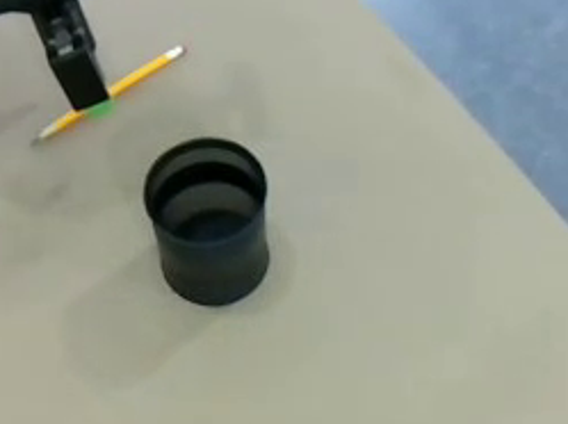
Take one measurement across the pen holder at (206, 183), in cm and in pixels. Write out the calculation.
True span ≈ 11.8 cm
Opposite edges: (203, 139), (209, 303)
Span in pixels = sqrt((209 - 203)^2 + (303 - 139)^2) = 164 px
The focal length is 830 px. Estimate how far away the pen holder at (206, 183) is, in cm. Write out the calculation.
Distance = focal length * true span / span in pixels = 830 * 11.8 / 164 = 59.7 cm
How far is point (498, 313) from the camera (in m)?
0.606
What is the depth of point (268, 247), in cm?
59.4
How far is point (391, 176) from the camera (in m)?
0.656
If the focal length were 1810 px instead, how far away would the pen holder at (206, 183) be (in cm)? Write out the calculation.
Distance = focal length * true span / span in pixels = 1810 * 11.8 / 164 = 130.2 cm
